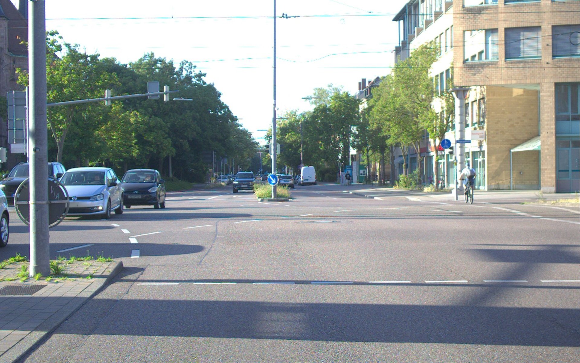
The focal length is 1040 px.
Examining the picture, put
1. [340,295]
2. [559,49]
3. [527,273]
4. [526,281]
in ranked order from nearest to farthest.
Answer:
[340,295]
[526,281]
[527,273]
[559,49]

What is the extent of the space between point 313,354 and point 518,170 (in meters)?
69.3

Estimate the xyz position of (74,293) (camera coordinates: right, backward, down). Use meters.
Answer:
(-2.43, -11.76, 1.31)

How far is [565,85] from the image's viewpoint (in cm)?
6404

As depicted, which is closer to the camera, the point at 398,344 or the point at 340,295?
the point at 398,344

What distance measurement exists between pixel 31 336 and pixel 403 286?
501 cm

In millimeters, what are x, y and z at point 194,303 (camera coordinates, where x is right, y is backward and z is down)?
(-992, -11023, 1327)

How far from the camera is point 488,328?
30.6 ft

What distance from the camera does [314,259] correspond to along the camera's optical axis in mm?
15575

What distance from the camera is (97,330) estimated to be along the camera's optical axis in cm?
928

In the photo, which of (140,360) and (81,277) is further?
(81,277)

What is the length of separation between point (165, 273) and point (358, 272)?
102 inches

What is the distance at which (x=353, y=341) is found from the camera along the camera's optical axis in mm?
8827

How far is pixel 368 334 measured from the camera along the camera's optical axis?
356 inches

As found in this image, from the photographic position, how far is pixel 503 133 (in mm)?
75394

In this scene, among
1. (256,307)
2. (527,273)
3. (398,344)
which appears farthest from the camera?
(527,273)

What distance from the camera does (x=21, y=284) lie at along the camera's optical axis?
12.6m

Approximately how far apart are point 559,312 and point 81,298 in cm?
504

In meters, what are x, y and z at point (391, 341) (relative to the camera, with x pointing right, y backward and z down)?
(0.87, -8.66, 1.36)

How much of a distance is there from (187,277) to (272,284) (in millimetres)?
1385

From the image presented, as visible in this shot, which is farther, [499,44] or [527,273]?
[499,44]

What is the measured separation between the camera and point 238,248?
17.7 m

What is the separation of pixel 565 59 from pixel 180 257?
51.6m
